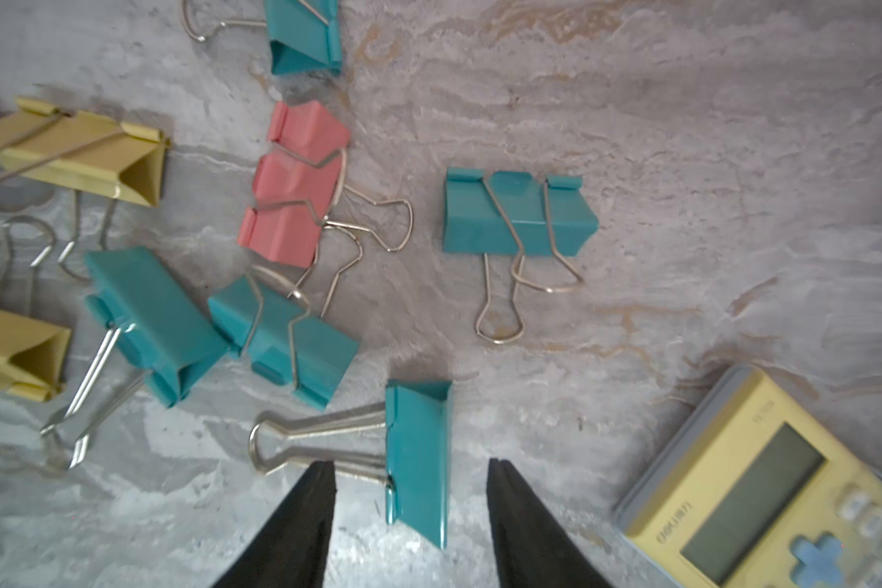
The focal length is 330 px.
Measured against the claw, the pink clip near (x=281, y=233) lies left.
The yellow calculator near (x=754, y=507) is positioned to the gripper's right.
To aim directly at the yellow calculator near (x=754, y=507), the end effector must shift, in its own camera frame, down.
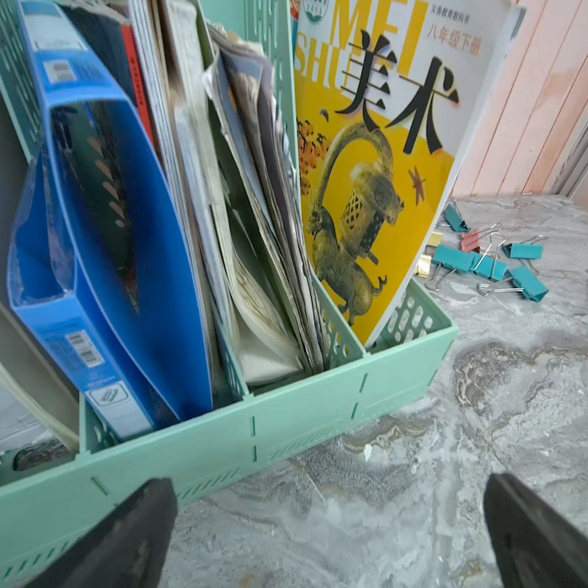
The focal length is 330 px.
Measured against the claw, the mint-green file holder near (x=6, y=527) lies left.
To aim directly at the mint-green file holder near (x=6, y=527), the end effector must shift, in its own camera frame, down.
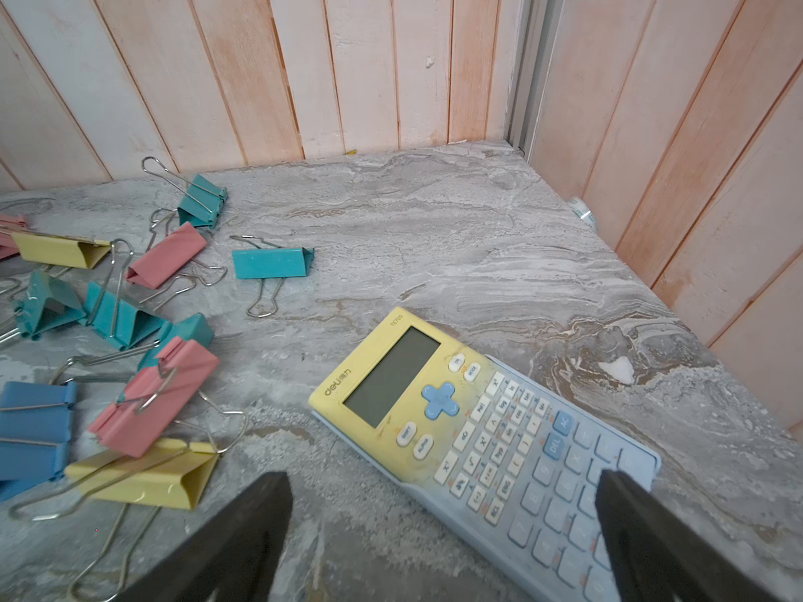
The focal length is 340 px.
Measured against the claw, the pink clip near (x=129, y=425) lies left.
To aim directly at the blue binder clip near (x=202, y=201), the end effector must shift, in its own camera frame, up.
